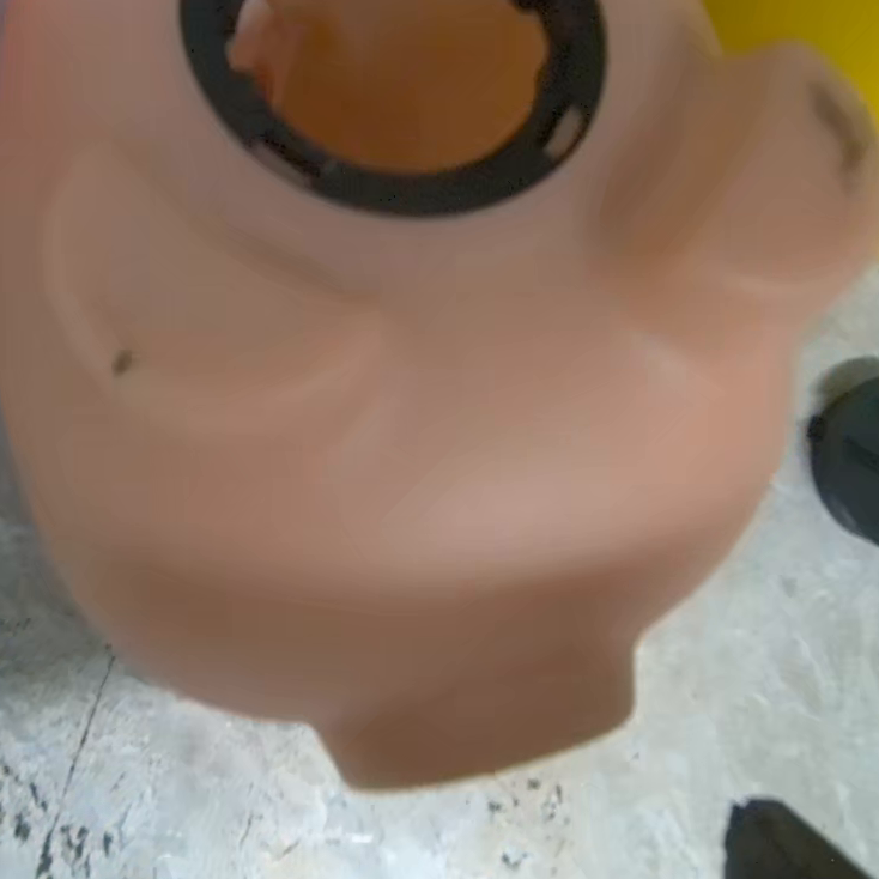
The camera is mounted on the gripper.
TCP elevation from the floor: 7.0 cm
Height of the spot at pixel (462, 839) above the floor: 0.0 cm
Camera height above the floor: 16.9 cm
